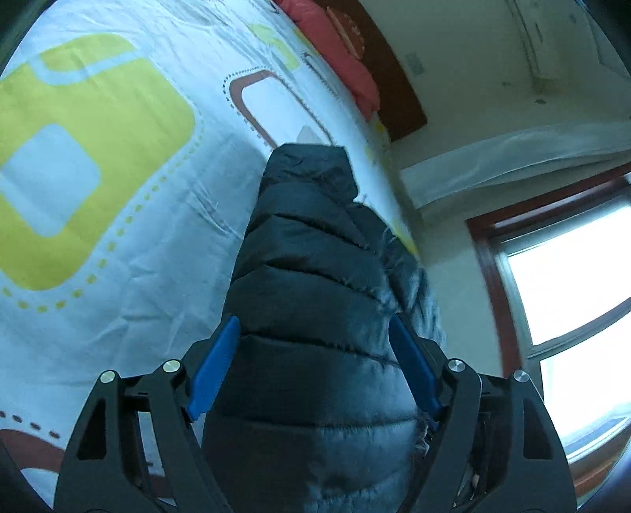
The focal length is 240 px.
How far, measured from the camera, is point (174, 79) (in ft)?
0.517

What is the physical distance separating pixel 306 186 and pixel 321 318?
10.7 centimetres

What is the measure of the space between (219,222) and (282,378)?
0.128 meters

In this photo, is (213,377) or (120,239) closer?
(213,377)

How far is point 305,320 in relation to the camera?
0.403ft

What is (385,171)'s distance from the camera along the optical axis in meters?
1.004

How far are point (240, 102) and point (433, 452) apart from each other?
1.074 feet

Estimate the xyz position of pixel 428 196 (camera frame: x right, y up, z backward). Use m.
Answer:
(0.420, 0.227, -0.823)

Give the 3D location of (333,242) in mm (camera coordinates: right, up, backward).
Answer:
(12, 10, -159)

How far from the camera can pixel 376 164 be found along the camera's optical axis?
33.55 inches

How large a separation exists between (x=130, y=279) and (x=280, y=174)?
143mm

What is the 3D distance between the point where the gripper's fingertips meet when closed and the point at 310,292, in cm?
1.7

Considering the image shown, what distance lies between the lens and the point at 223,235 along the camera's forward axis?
0.183m

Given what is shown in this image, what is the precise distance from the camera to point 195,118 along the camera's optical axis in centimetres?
17.7

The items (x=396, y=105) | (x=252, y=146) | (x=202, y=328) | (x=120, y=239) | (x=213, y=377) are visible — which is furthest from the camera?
(x=396, y=105)

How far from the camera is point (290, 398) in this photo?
0.102m

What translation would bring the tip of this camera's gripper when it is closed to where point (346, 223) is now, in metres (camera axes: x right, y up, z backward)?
(0.023, 0.059, -0.043)

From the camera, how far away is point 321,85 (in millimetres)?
591

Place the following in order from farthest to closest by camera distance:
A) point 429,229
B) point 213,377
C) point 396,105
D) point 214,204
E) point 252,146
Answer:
1. point 396,105
2. point 429,229
3. point 252,146
4. point 214,204
5. point 213,377

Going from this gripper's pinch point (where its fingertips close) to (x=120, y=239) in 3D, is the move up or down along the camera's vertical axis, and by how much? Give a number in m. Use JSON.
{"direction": "up", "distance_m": 0.045}

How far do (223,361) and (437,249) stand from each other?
1012 millimetres

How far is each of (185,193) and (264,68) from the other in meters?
0.316

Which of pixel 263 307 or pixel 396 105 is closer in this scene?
pixel 263 307

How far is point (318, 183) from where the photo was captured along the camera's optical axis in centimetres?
19.5

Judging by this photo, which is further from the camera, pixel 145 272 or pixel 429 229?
pixel 429 229

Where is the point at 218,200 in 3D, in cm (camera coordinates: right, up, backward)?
(-7.9, 4.7, -18.6)

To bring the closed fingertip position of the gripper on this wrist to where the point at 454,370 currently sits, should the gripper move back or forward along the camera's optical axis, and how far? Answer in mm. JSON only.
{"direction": "back", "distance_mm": 63}
